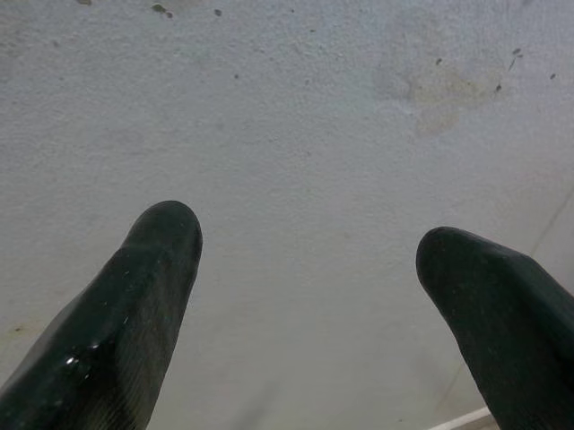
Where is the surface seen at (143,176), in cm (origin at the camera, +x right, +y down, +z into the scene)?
(-9.0, -2.2, 22.4)

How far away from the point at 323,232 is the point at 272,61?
14.5cm

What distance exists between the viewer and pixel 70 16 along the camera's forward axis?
169 millimetres

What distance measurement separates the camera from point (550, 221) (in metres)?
0.410

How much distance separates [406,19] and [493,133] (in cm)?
13.7

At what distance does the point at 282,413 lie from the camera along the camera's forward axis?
481 mm

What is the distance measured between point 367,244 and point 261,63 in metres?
0.188

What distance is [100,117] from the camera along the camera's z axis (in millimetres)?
197

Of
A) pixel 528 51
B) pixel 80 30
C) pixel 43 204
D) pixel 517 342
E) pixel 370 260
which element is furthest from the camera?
pixel 370 260

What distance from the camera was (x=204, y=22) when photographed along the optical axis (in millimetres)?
186

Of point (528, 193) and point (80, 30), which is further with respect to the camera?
point (528, 193)

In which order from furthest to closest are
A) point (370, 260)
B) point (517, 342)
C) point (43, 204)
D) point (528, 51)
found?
point (370, 260), point (528, 51), point (43, 204), point (517, 342)

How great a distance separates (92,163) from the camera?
8.25 inches

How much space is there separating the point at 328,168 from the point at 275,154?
0.044 m

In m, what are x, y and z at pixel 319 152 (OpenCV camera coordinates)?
(0.021, -0.041, 0.254)

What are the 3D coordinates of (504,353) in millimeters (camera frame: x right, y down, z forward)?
(41, 27, 69)

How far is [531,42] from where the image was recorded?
25.7cm

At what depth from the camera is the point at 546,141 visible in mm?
326

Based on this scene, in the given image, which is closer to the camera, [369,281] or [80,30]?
[80,30]

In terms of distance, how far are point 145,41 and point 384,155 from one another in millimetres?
175

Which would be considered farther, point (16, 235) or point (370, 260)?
point (370, 260)

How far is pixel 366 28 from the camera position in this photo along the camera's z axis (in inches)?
8.37

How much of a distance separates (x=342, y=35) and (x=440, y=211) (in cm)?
19.5
